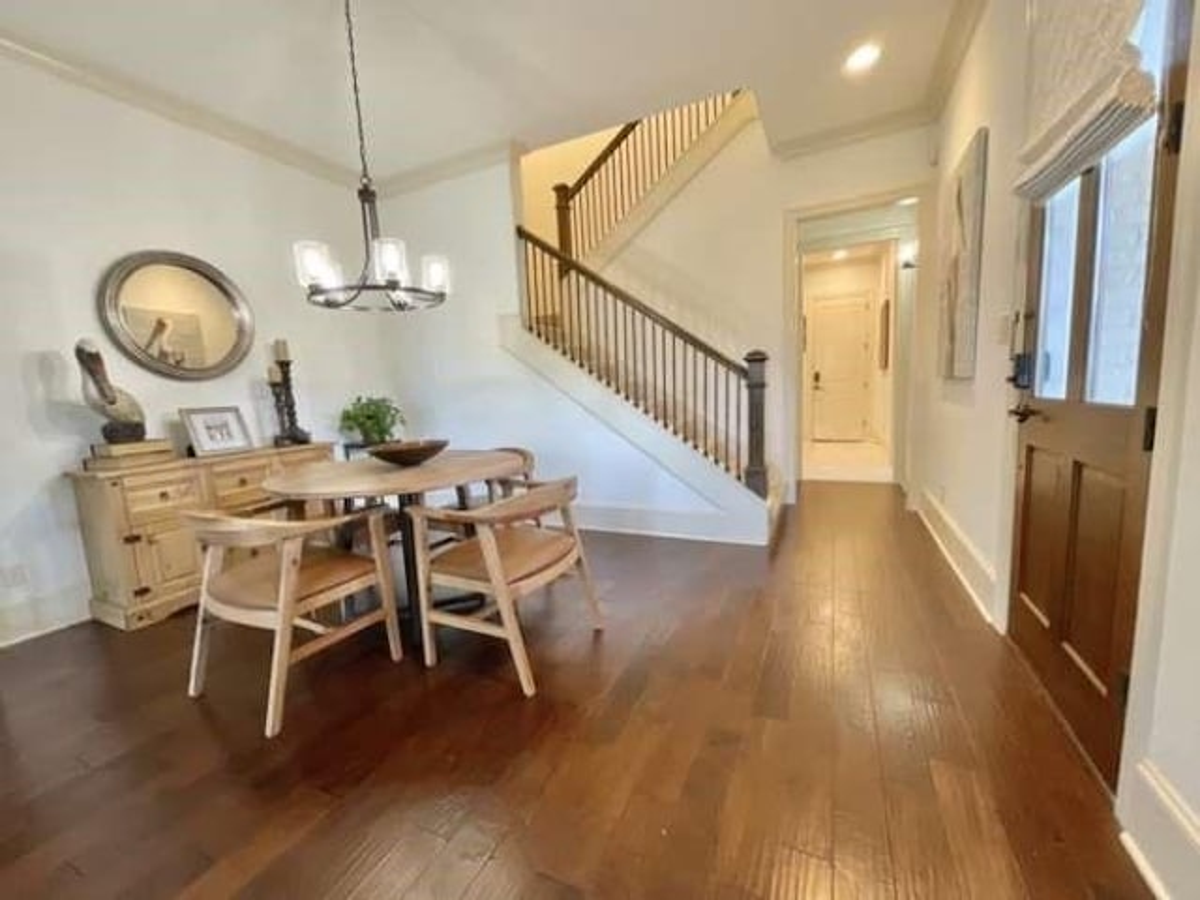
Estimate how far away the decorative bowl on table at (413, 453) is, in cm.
234.4
